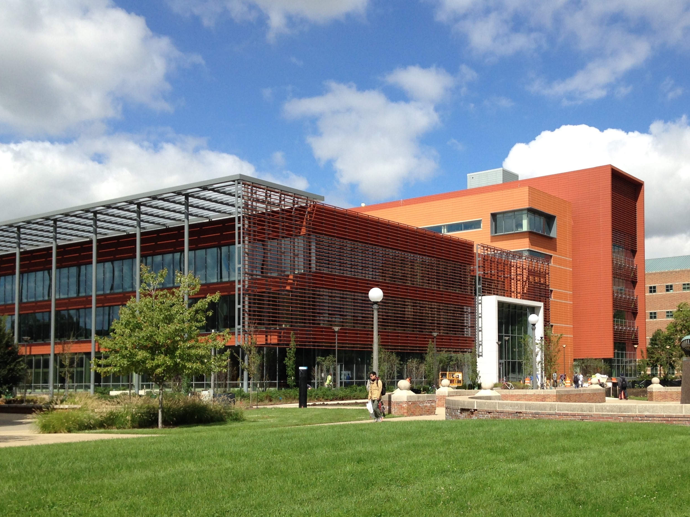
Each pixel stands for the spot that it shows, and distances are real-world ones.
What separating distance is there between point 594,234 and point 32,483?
73.3m

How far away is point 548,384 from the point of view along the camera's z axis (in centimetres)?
5610

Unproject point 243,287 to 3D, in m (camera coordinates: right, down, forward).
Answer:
(-5.90, 1.69, 42.64)

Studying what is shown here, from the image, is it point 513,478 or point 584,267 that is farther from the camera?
point 584,267

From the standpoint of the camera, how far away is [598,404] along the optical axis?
59.3ft

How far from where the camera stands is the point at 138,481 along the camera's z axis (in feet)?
34.1

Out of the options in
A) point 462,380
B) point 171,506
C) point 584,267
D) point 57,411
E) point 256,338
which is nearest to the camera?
point 171,506

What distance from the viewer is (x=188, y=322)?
24426 mm

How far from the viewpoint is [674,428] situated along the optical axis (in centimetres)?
1588

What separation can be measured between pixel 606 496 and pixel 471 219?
6545 centimetres

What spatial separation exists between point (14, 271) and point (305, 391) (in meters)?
41.7

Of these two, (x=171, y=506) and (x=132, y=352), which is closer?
(x=171, y=506)

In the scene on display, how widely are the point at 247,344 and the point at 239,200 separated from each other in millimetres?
8976

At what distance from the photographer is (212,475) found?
1090 centimetres

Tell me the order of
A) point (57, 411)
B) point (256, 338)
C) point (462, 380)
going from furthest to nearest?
point (462, 380) → point (256, 338) → point (57, 411)

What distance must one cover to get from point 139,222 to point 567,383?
112 ft

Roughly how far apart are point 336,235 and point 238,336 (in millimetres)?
10380

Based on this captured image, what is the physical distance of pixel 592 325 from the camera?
250 feet

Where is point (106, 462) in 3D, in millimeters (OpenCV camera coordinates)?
(-3838, 3285, 11827)

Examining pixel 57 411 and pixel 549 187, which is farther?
pixel 549 187

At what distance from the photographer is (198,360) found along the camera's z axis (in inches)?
958

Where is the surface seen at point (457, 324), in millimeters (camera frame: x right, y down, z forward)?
(9242, 5473, 60490)

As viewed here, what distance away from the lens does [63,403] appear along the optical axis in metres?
29.8
